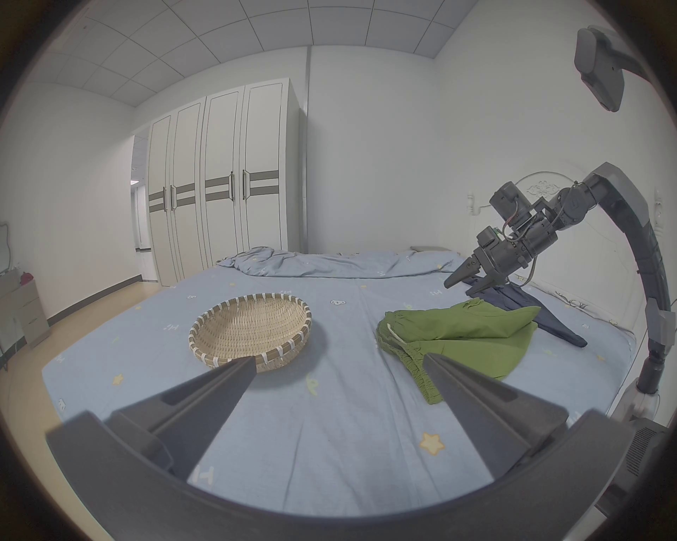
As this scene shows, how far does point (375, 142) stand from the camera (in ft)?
5.320

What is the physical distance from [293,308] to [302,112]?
2044 millimetres

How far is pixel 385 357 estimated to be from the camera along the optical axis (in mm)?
363

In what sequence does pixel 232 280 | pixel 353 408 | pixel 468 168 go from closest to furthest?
1. pixel 353 408
2. pixel 232 280
3. pixel 468 168

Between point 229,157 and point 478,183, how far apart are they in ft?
6.705

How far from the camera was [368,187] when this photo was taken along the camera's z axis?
1760 mm

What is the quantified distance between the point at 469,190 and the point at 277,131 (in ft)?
5.480

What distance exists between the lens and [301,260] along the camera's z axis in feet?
3.345

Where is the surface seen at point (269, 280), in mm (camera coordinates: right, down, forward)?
(-332, 49, 839)

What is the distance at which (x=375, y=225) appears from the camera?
1871 mm

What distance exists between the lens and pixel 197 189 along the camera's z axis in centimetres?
125.3

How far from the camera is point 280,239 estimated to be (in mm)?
1405

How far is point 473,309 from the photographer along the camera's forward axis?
51.7 centimetres

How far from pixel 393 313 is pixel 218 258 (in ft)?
5.089

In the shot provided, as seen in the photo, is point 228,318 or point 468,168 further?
point 468,168

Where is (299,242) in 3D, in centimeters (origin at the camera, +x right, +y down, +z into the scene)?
(-40.5, -29.0, 185.1)

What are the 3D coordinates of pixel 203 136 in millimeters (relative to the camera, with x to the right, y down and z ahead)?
(-1170, -1159, 1119)

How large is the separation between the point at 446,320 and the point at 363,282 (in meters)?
0.452

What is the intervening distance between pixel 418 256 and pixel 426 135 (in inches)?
60.81

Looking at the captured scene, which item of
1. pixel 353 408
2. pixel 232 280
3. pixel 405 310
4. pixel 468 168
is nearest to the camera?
pixel 353 408

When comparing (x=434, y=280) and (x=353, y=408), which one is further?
(x=434, y=280)

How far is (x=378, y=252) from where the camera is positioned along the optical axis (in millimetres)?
1168

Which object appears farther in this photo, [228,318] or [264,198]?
[264,198]
